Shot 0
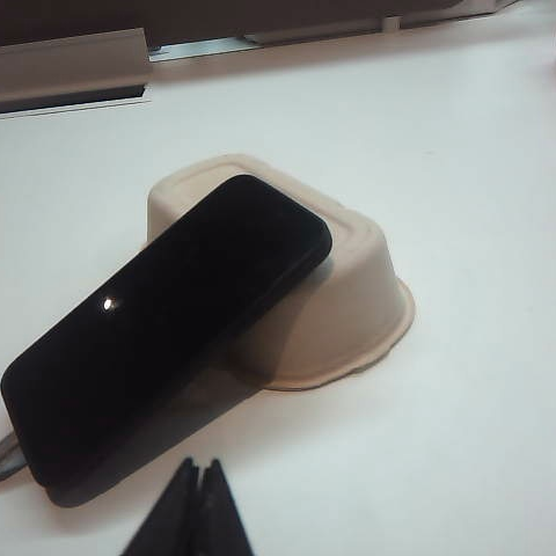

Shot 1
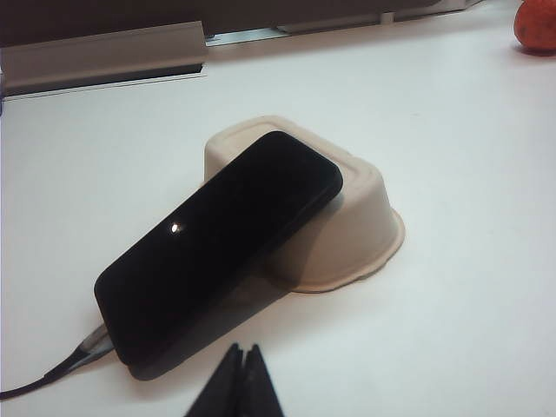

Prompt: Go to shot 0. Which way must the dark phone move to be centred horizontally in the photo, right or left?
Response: Right

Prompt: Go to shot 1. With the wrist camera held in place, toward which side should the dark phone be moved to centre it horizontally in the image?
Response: Right

